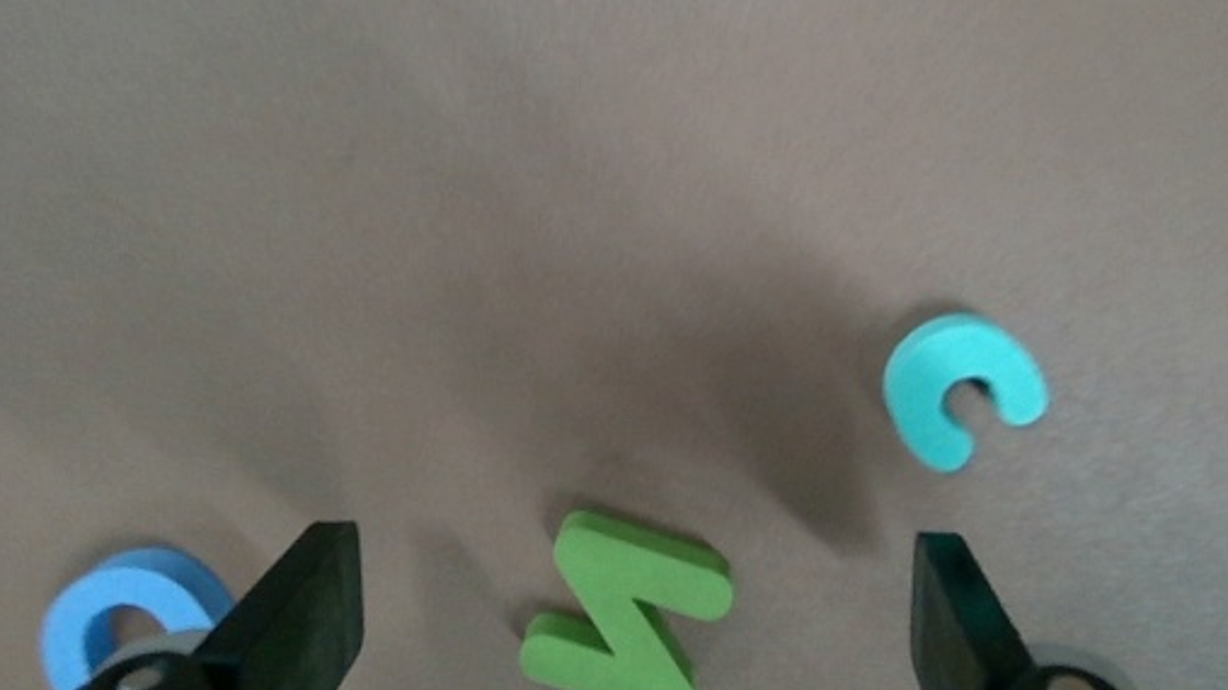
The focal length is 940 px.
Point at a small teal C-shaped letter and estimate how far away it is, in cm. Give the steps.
Position in the image: (957, 349)
Opposite edges: (896, 425), (1020, 345)
Apparent span = √((1020 - 896)² + (425 - 345)²) = 148 px
Real span ≈ 2.5 cm
Distance from the camera = focal length × real span / apparent span = 940 × 2.5 / 148 = 15.9 cm
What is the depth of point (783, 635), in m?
0.17
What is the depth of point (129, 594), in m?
0.17
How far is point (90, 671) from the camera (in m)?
0.17
